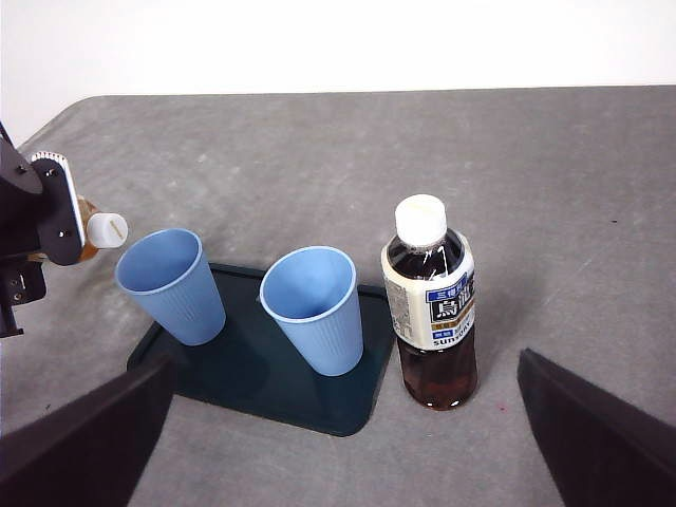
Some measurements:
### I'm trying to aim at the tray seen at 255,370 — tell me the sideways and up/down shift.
Left 0.091 m, down 0.208 m

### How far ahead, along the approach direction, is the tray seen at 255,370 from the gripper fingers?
0.293 m

